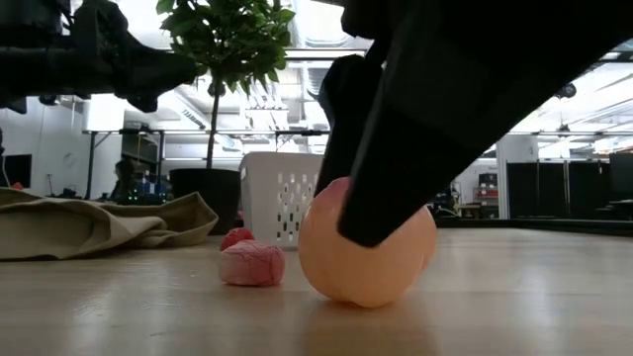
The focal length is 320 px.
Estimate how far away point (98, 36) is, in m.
0.310
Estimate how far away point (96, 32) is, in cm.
31.0
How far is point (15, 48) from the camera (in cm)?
35.7
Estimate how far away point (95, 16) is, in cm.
31.1
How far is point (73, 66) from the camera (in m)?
0.365
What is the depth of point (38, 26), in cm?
37.6
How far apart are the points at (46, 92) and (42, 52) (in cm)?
4.6
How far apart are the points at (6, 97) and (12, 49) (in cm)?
5.3
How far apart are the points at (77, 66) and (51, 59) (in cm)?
2.5
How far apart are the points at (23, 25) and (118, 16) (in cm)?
9.8
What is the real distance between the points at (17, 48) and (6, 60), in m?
0.018
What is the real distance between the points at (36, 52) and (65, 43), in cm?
3.1
